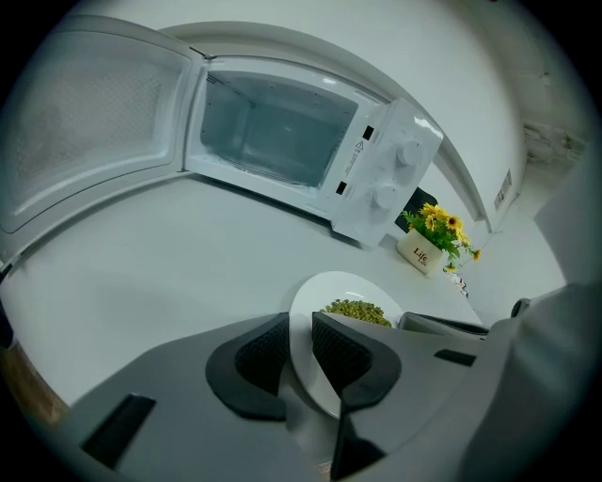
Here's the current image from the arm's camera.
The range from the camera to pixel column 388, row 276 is 239 millimeters.
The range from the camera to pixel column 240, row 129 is 363 millimeters.
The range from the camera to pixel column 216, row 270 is 129 millimeters.
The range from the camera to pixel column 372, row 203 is 213 millimeters.
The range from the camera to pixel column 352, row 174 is 222 millimeters.
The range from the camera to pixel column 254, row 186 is 253 millimeters.
